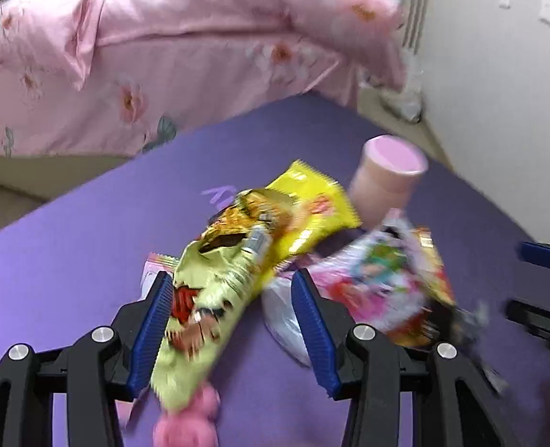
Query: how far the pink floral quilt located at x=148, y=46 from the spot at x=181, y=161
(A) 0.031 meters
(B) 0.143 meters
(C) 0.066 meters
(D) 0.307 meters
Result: D
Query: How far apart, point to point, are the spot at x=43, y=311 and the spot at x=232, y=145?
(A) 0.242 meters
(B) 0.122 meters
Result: A
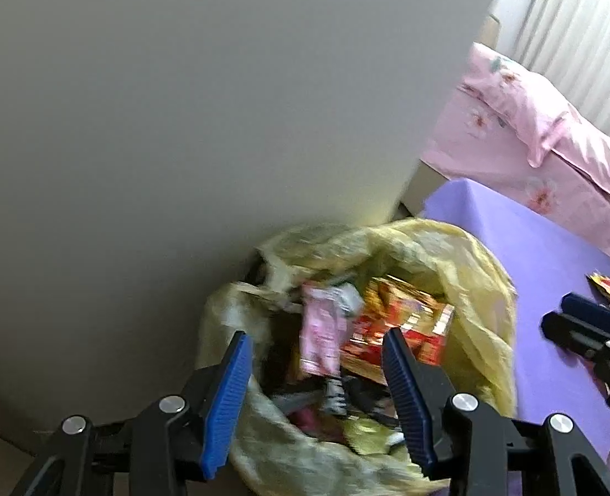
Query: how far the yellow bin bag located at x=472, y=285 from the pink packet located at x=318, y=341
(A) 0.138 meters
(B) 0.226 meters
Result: A
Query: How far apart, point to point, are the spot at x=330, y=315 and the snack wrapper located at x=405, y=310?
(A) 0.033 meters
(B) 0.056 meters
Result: B
